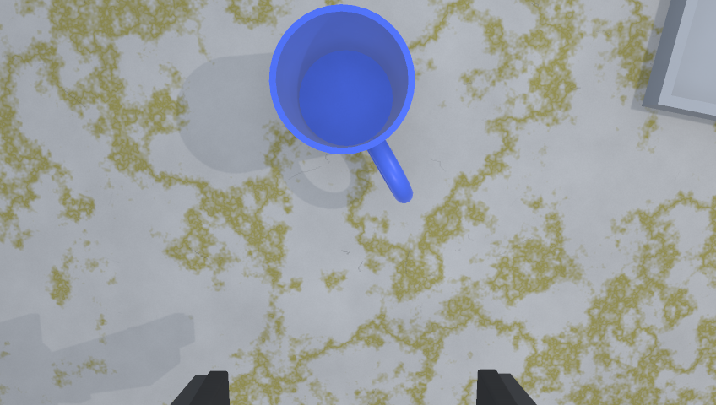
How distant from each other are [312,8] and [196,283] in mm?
196

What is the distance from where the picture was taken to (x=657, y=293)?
302 millimetres

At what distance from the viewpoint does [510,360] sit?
30.8 cm

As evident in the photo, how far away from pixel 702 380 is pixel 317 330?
27.5 cm

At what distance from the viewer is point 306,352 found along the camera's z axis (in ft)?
1.004

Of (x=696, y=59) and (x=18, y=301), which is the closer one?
(x=696, y=59)

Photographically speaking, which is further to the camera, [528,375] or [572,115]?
[528,375]

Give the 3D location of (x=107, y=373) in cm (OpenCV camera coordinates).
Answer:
(-17.6, 12.0, 30.7)

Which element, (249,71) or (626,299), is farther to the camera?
(626,299)

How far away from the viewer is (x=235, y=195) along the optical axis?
11.43 inches

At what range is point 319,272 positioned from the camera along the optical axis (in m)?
0.298

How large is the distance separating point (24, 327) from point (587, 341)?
391 mm

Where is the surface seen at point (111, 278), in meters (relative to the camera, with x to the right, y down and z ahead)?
(-0.168, 0.052, 0.298)

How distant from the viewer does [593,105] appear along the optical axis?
0.284 metres

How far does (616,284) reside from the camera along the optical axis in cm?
30.1

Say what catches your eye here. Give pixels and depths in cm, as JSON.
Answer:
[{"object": "mug", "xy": [345, 85], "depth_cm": 27.7}]

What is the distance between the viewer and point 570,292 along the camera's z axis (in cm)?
30.1

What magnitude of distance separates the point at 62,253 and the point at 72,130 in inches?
3.27
